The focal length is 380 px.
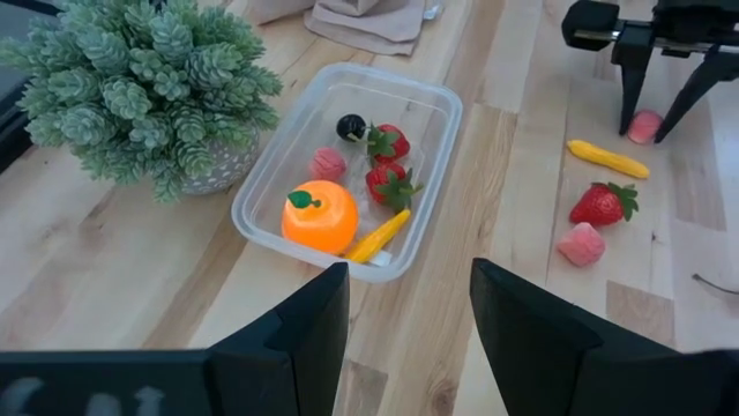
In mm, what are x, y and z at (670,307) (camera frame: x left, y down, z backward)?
(-212, 68, -264)

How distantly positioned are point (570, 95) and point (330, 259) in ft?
0.988

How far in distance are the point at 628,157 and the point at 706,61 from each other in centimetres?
8.8

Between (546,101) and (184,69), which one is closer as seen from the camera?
(184,69)

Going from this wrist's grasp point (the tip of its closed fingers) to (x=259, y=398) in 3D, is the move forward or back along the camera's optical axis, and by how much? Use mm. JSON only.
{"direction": "back", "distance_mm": 63}

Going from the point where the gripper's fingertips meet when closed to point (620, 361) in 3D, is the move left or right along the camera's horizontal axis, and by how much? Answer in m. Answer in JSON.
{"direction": "right", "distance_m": 0.023}

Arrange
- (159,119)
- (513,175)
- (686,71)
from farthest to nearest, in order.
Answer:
(686,71)
(513,175)
(159,119)

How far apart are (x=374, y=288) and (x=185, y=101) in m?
0.172

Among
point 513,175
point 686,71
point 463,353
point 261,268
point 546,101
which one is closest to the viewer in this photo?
point 463,353

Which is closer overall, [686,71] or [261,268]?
[261,268]

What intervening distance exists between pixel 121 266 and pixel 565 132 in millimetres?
390

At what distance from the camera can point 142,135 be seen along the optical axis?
8.10 inches

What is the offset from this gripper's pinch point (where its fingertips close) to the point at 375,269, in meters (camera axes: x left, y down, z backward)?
(0.008, 0.015, -0.115)

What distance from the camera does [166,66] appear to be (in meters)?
0.209

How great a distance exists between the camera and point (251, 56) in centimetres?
26.5

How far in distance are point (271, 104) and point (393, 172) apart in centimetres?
15.6

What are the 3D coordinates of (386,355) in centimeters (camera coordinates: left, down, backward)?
(-0.9, 9.4, -24.6)

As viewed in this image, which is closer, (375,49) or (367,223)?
(367,223)

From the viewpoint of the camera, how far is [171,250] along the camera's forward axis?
0.282m

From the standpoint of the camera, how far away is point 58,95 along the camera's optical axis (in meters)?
0.216

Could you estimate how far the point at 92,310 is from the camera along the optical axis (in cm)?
25.8

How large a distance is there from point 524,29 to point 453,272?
0.317 meters

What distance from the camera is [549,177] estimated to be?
1.053ft

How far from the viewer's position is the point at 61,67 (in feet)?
0.692

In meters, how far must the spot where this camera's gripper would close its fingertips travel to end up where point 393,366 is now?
0.156

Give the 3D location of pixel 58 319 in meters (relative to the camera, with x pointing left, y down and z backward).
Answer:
(0.216, 0.074, -0.254)

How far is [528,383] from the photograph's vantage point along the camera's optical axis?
0.074 m
